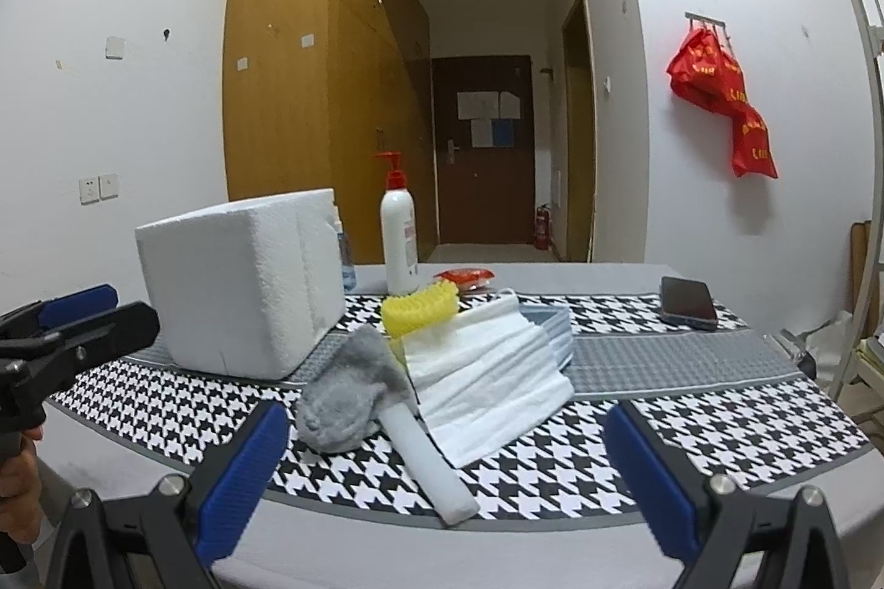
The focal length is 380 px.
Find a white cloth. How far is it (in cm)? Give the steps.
Location: (487, 379)
Endpoints: (419, 408), (550, 348)
Apparent span = √((550 - 419)² + (408 - 348)²) = 144 px
Physical span ≈ 11.3 cm
Depth = focal length · physical span / apparent span = 380 · 11.3 / 144 = 29.8 cm
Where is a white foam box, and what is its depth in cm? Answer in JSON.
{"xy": [243, 282], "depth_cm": 29.0}
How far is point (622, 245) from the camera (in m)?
1.612
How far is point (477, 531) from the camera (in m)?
0.178
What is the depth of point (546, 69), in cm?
308.9
